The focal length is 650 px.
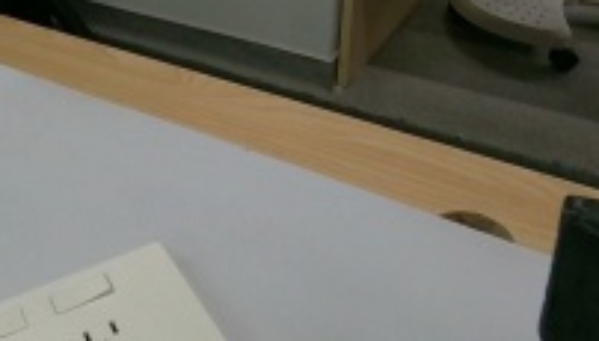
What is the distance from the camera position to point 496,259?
0.368 meters

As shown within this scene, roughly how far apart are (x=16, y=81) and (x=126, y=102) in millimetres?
91

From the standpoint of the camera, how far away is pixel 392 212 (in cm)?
39.3

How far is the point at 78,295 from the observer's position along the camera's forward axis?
0.298 metres

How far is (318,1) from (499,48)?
590 mm

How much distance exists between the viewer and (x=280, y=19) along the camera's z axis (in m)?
1.613

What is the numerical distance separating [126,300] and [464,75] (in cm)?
156.4

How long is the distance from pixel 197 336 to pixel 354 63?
1439mm

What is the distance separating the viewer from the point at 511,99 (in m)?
1.664

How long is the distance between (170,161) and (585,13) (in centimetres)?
191.0

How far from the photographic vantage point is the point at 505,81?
1729mm

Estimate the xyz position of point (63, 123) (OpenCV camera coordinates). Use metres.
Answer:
(-0.173, -0.035, 0.452)

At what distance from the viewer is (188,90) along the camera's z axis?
52.8 centimetres

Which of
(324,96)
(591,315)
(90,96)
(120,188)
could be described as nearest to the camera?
(591,315)

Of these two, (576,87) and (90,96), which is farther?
(576,87)

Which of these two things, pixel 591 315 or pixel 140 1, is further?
pixel 140 1

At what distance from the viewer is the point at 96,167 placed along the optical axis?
1.356 ft

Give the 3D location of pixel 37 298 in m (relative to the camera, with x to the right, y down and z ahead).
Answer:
(-0.127, 0.062, 0.294)

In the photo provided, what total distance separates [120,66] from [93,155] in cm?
15.5

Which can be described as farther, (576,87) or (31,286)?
(576,87)

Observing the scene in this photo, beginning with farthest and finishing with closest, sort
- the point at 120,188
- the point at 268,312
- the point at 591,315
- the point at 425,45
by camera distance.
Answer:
the point at 425,45 → the point at 120,188 → the point at 268,312 → the point at 591,315

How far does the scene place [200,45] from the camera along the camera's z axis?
5.699 ft

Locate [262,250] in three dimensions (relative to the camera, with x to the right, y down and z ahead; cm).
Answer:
(-2.2, 4.5, 36.3)
